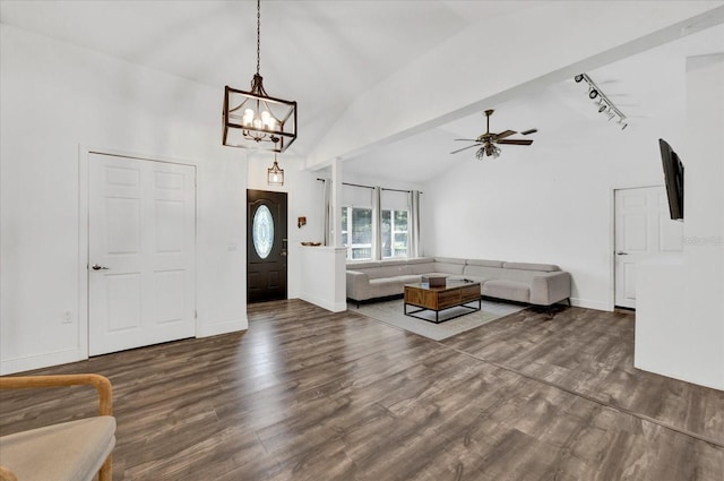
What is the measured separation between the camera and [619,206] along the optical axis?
5195mm

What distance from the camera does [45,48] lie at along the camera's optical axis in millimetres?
3014

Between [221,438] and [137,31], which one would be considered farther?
[137,31]

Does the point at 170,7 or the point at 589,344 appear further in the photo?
the point at 589,344

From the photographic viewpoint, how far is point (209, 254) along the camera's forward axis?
13.1ft

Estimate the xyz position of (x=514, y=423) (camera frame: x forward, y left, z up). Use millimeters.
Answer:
(2109, -1060, -1276)

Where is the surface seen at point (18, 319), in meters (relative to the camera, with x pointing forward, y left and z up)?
(2.92, 3.31, -0.76)

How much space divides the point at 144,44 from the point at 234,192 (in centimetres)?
179

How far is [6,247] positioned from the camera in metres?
2.87

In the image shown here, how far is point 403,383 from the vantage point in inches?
106

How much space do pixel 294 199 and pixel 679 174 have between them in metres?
5.56

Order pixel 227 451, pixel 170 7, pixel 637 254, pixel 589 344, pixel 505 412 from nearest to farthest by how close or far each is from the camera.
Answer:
pixel 227 451, pixel 505 412, pixel 170 7, pixel 589 344, pixel 637 254

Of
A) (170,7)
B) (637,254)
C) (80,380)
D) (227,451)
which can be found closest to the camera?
(80,380)

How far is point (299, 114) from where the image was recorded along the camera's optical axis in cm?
479

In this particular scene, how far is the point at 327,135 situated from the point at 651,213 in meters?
5.49

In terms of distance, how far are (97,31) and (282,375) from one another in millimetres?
3796

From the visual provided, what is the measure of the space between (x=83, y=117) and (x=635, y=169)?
7643mm

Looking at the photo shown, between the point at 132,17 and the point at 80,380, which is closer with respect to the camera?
the point at 80,380

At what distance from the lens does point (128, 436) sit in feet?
6.53

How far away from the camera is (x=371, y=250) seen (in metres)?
7.66

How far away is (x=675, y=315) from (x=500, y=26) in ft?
10.2

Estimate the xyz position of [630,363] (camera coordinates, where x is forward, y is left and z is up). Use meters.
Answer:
(3.08, -2.73, -1.25)

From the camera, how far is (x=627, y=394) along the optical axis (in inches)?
98.7
